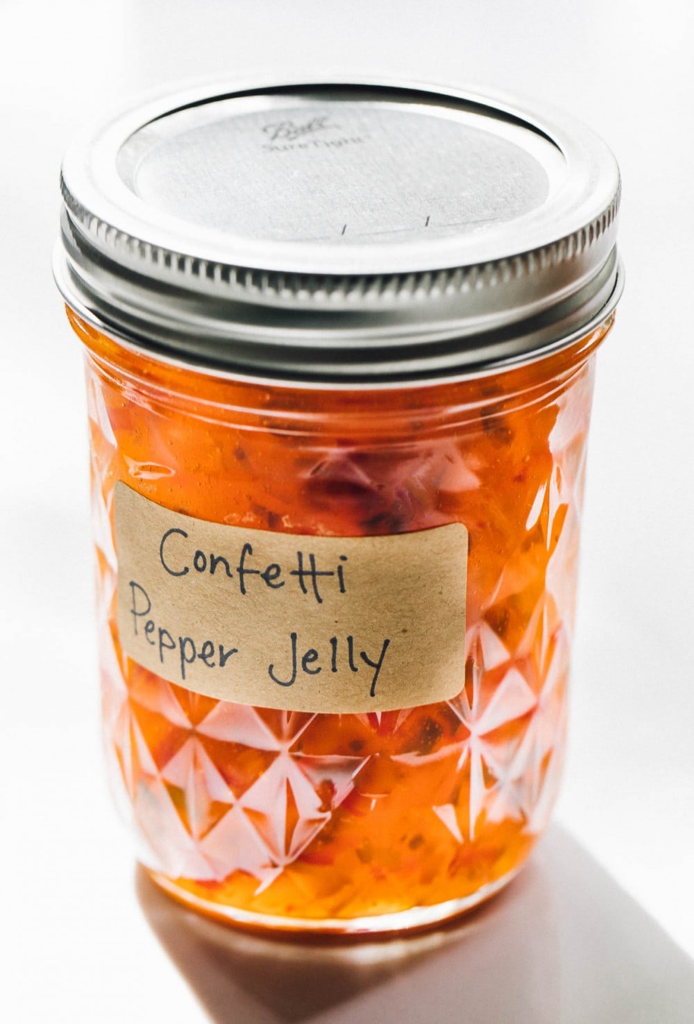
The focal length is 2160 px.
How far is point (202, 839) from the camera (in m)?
0.316
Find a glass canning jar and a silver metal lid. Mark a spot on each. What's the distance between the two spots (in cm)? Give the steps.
Glass canning jar: pixel (338, 482), depth ≈ 28.0 cm
Silver metal lid: pixel (341, 229), depth ≈ 28.3 cm
Gap across the image ≈ 3.3 cm
Depth gap = 28.3 - 28.0 = 0.3 cm
Total distance = √(gap across the image² + depth gap²) = √(3.3² + 0.3²) = 3.3 cm
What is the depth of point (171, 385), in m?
0.282
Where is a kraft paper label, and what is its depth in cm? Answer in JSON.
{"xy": [291, 610], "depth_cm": 28.8}
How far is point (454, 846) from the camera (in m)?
0.314
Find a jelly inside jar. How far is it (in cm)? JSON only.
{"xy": [351, 769], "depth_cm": 30.1}
